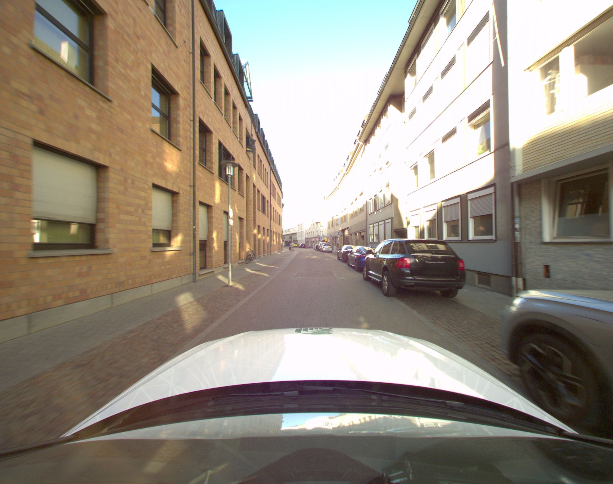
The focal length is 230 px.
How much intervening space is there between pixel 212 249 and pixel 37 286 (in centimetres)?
750

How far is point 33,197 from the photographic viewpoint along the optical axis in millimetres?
4152

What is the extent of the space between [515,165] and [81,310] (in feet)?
35.2

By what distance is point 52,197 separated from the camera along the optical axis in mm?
4697

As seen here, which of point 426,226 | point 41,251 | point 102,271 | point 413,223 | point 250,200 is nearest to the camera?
point 41,251

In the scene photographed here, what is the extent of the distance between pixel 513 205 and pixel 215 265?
1206 cm

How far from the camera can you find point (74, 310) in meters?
4.84

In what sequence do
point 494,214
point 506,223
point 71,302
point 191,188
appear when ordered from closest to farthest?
point 71,302 → point 506,223 → point 494,214 → point 191,188

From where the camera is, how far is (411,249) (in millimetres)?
5742

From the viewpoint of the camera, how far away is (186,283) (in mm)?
9106

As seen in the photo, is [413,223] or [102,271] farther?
[413,223]

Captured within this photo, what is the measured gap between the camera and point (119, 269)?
5.95 metres

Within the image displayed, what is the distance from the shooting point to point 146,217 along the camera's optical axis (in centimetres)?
693

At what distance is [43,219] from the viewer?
451 cm

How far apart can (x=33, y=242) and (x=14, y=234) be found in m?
0.27

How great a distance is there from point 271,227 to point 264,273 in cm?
2202

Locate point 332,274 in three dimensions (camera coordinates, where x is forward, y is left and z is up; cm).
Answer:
(1085, -101, -161)

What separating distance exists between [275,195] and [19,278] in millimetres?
35568

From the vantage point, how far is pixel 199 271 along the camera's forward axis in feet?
34.0

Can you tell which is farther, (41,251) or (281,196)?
(281,196)

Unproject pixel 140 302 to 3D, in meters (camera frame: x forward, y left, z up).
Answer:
(6.29, 4.67, -1.68)

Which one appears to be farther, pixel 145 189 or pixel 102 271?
pixel 145 189

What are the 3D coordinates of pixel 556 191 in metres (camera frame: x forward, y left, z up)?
(5.49, -5.87, 1.16)
